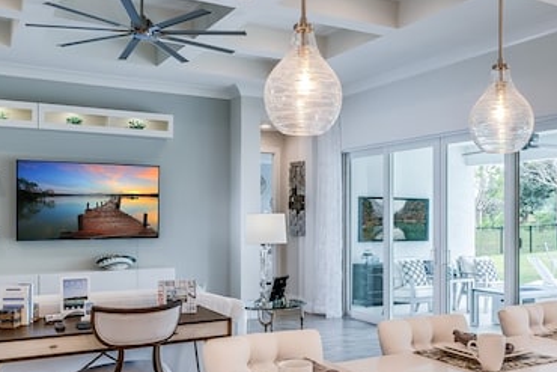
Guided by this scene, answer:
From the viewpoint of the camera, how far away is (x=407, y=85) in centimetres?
641

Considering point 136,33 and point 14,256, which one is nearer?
point 136,33

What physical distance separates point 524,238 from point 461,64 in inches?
71.5

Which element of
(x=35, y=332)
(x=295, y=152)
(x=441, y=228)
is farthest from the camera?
(x=295, y=152)

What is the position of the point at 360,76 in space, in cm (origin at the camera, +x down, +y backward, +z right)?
(-128, -687, 97)

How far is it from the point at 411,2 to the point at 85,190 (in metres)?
4.13

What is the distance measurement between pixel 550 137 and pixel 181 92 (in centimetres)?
448

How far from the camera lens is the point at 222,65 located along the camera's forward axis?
22.4 feet

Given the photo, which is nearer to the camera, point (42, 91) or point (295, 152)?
point (42, 91)

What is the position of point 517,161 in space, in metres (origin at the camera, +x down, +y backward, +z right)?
(-0.22, -5.06, 2.13)

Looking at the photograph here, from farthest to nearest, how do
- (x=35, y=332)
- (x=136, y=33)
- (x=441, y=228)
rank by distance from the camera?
(x=441, y=228) → (x=136, y=33) → (x=35, y=332)

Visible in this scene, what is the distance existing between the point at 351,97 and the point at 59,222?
12.2ft

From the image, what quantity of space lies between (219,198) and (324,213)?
1.37m

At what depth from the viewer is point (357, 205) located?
24.7 feet

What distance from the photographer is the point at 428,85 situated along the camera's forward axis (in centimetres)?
607

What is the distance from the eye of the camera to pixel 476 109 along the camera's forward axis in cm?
230

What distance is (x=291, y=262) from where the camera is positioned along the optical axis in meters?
8.88

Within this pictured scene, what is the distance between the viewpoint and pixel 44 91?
6866 millimetres

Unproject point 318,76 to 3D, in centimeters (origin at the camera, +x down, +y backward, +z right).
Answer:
(-34, -184, 13)

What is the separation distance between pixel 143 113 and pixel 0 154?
1.55 meters

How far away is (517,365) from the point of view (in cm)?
195

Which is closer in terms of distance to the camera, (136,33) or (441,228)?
(136,33)

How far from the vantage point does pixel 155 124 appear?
23.8 feet
